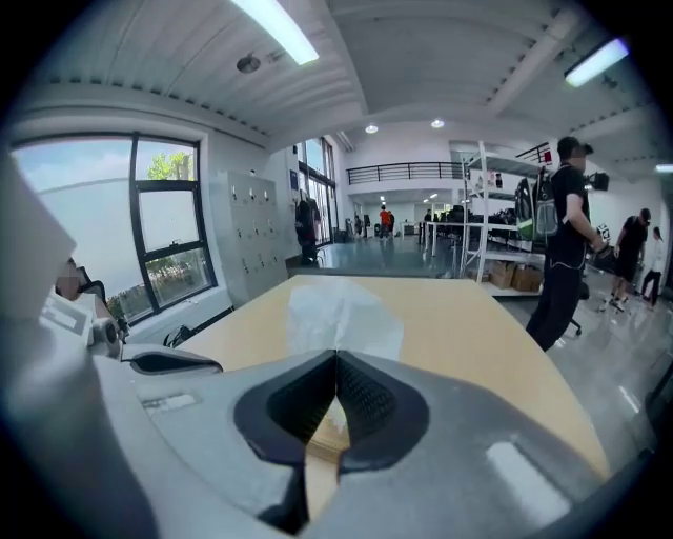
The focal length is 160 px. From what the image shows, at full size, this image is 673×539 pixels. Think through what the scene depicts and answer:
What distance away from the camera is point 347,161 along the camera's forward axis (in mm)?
4543

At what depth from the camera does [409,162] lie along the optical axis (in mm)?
4016

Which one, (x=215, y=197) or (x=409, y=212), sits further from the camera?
(x=409, y=212)

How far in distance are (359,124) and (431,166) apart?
3.35m

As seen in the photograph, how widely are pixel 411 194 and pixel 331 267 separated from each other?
3.66m

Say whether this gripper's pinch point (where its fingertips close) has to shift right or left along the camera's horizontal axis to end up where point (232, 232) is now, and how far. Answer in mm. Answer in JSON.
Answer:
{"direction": "left", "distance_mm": 1191}

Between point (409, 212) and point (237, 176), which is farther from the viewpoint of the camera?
point (409, 212)

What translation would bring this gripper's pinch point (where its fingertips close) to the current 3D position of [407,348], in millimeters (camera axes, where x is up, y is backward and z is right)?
(-131, -225, 168)

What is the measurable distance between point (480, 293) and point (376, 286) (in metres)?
0.45

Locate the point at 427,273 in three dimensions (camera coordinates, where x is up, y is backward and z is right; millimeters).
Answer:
(-45, -2137, 1294)

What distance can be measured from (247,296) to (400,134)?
5.75 meters

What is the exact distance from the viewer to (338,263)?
9.771 ft

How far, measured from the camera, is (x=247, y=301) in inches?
73.10

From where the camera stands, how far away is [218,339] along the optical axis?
38.8 cm

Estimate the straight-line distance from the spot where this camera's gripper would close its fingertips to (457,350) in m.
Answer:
0.36

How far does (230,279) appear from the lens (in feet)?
6.04

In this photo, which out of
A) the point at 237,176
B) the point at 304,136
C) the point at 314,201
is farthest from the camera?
the point at 314,201

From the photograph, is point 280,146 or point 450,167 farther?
point 450,167

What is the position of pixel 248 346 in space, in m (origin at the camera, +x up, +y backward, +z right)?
(-0.206, -0.369, -0.242)

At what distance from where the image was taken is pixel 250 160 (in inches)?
81.06

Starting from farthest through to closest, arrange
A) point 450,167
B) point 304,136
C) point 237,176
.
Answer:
point 450,167 > point 304,136 > point 237,176

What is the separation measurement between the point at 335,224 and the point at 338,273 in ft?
9.89

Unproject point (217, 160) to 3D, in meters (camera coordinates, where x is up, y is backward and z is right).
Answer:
(1.450, -1.543, -1.607)

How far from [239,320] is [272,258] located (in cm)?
185.8

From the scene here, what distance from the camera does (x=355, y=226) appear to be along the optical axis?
5090 mm

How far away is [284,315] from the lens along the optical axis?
0.53 m

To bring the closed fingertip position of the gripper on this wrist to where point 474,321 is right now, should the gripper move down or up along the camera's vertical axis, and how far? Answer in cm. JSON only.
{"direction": "down", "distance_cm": 10.0}
